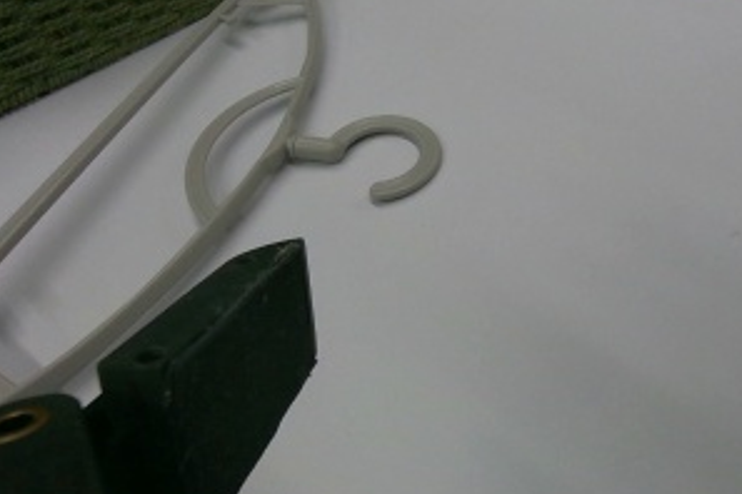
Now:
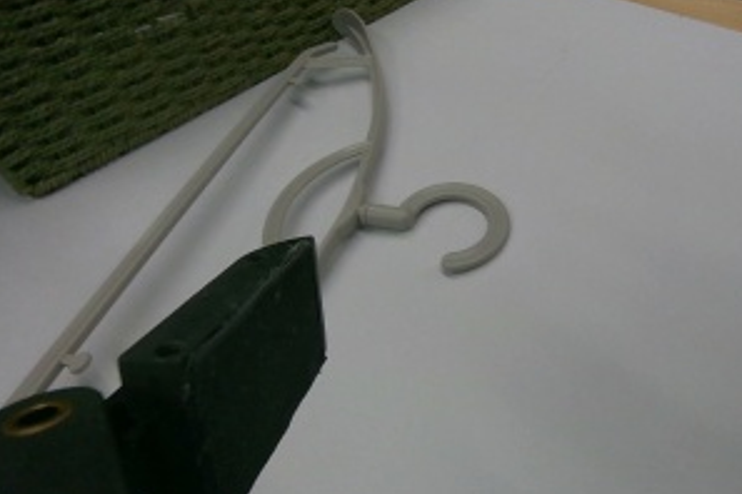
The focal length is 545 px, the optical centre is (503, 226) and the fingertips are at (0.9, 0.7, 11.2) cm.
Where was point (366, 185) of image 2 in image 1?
[295, 119]
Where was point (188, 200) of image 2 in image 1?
[105, 135]
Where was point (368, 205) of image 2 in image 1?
[296, 138]
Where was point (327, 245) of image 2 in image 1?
[253, 179]
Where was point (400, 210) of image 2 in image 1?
[330, 142]
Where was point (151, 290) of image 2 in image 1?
[66, 229]
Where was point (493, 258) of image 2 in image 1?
[424, 186]
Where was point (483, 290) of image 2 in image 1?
[415, 222]
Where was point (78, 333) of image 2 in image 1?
out of view
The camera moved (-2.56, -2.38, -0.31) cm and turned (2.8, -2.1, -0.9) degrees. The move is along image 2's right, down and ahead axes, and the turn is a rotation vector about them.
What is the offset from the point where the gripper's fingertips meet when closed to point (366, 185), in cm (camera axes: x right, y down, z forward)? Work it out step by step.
Same point in image 1: (295, 119)
Lens distortion: small
Without the rotation = (295, 119) rotated by (-2.8, 2.1, 0.9) degrees = (321, 145)
Disparity in x = 321 - 366 = -45 px
Pixels from centre = 321 - 503 = -182 px
Depth = (focal length * move right - pixels from centre * move ahead) / disparity = (545 * (-2.56) - (-182) * (-0.31)) / (-45) = (-1395.2 - 56.42) / (-45) = -1451.62 / (-45) = 32.3 cm
Right of the camera = (x - centre x) * depth / focal length = (366 - 503) * 32.3 / 545 = -8.1 cm
Down from the camera = (y - centre y) * depth / focal length = (185 - 226) * 32.3 / 545 = -2.4 cm
From the fingertips = (right, down, depth) - fingertips = (-8.1, -2.4, 32.3) - (0.9, 0.7, 11.2) = (-9.0, -3.1, 21.1) cm
Would closing now pinch that exact spot? no
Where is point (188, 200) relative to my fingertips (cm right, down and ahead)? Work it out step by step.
Same point in image 1: (105, 135)
Lens distortion: small
Without the rotation = (105, 135) rotated by (-2.8, 2.1, 0.9) degrees = (139, 158)
Disparity in x = 139 - 188 = -49 px
Pixels from centre = 139 - 503 = -364 px
Depth = (focal length * move right - pixels from centre * move ahead) / disparity = (545 * (-2.56) - (-364) * (-0.31)) / (-49) = (-1395.2 - 112.84) / (-49) = -1508.04 / (-49) = 30.8 cm
Right of the camera ≈ -18.0 cm
Down from the camera ≈ -1.5 cm
From the fingertips = (right, down, depth) - fingertips = (-18.0, -1.5, 30.8) - (0.9, 0.7, 11.2) = (-18.9, -2.2, 19.6) cm
Would closing now pinch that exact spot? no
